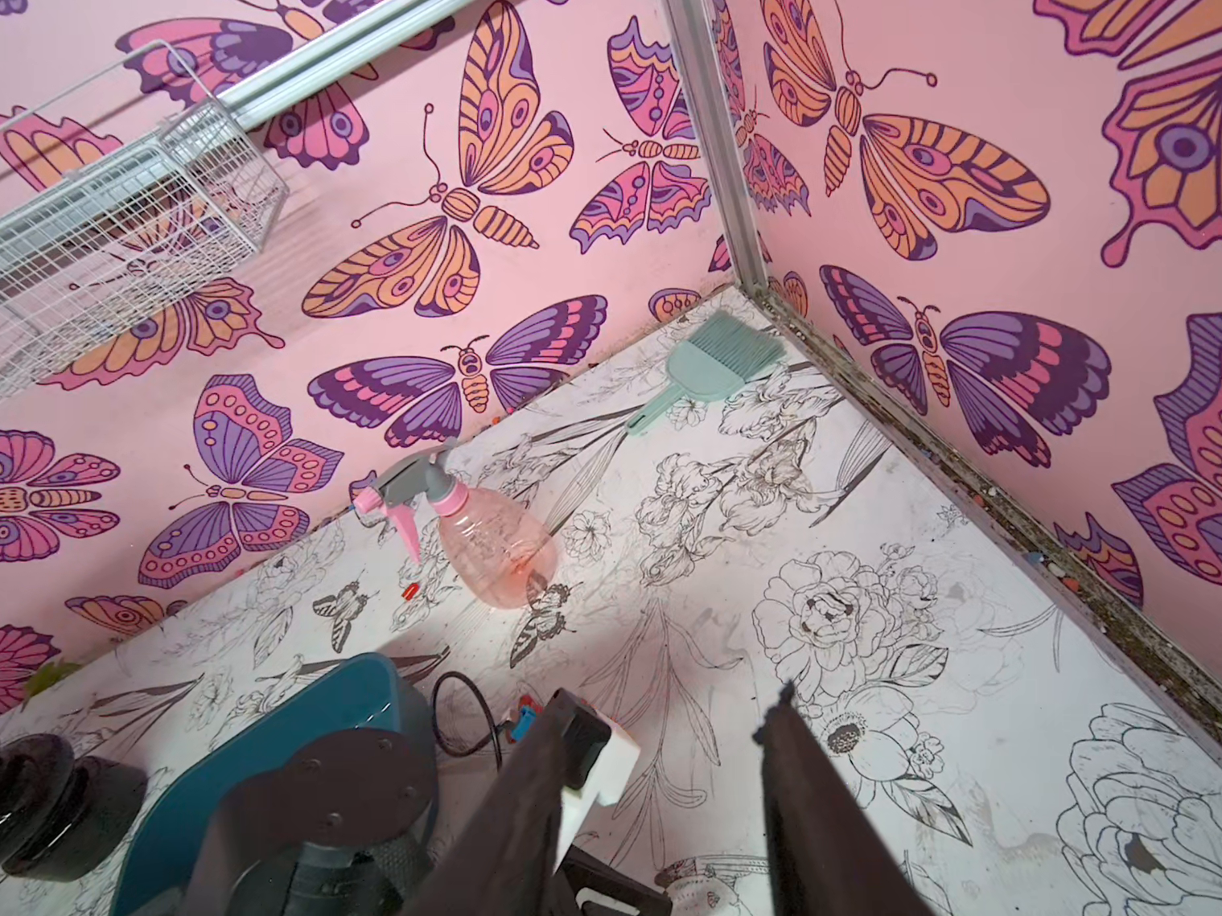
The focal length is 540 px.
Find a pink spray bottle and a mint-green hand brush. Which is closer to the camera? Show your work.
Pink spray bottle: at (497, 543), depth ~ 48.1 cm
Mint-green hand brush: at (728, 351), depth ~ 64.2 cm
Compare the depths: 48.1 < 64.2
Closer to the camera: pink spray bottle
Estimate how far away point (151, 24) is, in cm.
44.8
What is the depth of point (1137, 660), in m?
0.375
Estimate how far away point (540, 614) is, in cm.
51.7
